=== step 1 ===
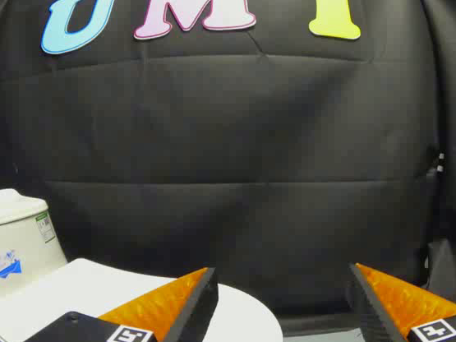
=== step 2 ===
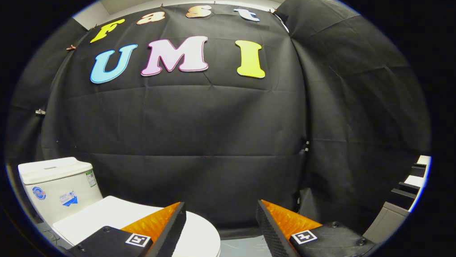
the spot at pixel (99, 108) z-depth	584 millimeters.
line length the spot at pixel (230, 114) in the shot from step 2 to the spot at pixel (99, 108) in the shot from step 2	738 millimeters.
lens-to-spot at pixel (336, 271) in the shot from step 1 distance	696 millimeters.
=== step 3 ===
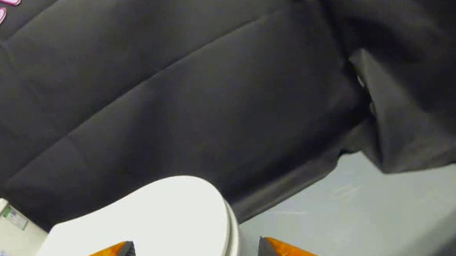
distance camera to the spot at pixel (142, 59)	614 millimeters.
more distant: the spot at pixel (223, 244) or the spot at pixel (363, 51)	The spot at pixel (363, 51).
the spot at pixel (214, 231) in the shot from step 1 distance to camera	710 millimeters.
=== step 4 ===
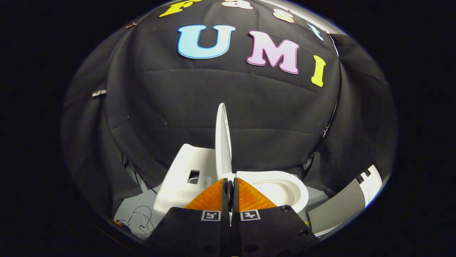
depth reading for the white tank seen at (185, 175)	352 millimeters.
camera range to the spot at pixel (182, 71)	504 millimeters.
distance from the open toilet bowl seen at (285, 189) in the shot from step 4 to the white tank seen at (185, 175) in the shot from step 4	598 millimeters.
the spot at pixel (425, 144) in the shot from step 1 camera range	634 millimeters.
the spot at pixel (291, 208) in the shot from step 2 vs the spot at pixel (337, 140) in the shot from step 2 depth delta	156 millimeters.
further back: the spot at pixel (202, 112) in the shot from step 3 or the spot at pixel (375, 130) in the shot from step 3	The spot at pixel (375, 130) in the shot from step 3.
